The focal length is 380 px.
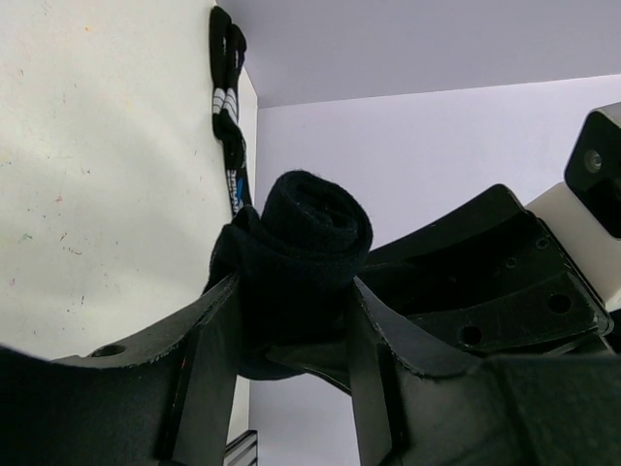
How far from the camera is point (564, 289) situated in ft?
0.45

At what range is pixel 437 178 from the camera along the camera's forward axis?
795mm

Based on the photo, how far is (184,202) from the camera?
1.571 feet

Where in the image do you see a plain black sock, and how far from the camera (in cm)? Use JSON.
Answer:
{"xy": [315, 228], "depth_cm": 11.8}

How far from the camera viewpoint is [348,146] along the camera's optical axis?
0.85 metres

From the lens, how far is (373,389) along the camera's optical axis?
0.07 meters

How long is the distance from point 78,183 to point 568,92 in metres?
0.93

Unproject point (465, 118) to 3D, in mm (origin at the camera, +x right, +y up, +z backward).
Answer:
(339, 253, -821)

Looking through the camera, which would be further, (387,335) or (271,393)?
(271,393)

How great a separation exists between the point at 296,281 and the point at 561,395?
0.298ft

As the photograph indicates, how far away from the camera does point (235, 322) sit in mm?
121

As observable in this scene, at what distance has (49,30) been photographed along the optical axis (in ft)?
0.90

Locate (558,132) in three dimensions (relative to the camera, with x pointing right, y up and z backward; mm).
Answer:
(518, 214, -780)

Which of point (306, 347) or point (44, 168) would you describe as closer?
point (306, 347)

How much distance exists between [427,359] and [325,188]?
0.245 ft

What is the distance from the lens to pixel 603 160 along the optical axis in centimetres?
14.8

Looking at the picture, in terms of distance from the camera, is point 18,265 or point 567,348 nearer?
point 567,348

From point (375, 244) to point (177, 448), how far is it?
720 millimetres
